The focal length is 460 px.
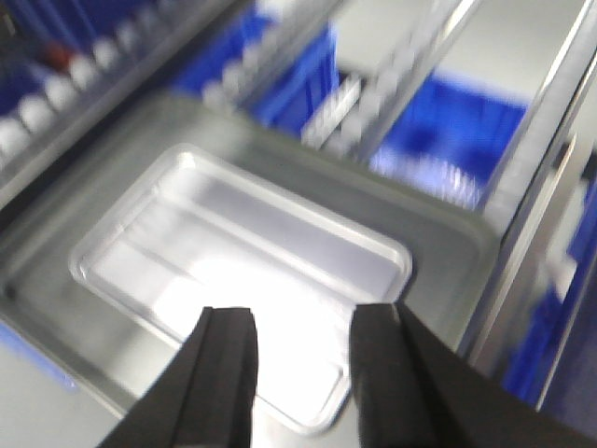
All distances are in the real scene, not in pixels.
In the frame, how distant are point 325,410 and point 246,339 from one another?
0.724 feet

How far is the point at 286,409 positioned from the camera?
294 mm

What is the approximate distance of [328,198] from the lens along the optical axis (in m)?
0.377

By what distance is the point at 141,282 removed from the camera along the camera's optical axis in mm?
356

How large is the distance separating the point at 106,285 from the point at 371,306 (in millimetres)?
302

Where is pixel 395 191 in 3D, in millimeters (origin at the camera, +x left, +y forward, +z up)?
(-78, 372, 13)

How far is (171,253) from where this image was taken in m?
0.369

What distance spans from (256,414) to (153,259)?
0.149m

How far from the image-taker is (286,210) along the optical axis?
0.376 meters

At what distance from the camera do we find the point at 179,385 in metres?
0.082

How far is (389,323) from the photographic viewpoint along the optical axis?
102mm

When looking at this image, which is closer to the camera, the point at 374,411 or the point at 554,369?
the point at 374,411

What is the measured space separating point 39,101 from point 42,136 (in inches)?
1.29

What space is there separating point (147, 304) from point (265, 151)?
16.0 centimetres

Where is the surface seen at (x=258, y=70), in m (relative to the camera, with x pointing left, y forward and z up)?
(0.039, 0.462, 0.138)

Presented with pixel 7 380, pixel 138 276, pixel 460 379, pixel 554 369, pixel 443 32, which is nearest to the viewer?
pixel 460 379

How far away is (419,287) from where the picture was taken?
12.95 inches

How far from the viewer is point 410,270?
0.336 meters

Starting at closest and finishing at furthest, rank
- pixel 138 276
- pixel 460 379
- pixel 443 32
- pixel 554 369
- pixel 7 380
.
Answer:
1. pixel 460 379
2. pixel 554 369
3. pixel 138 276
4. pixel 443 32
5. pixel 7 380

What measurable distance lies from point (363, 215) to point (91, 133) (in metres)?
0.265

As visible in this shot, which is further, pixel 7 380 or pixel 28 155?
pixel 7 380

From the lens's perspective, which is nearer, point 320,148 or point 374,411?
point 374,411

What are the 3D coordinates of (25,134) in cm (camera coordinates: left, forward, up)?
(23.9, 40.7, 6.4)
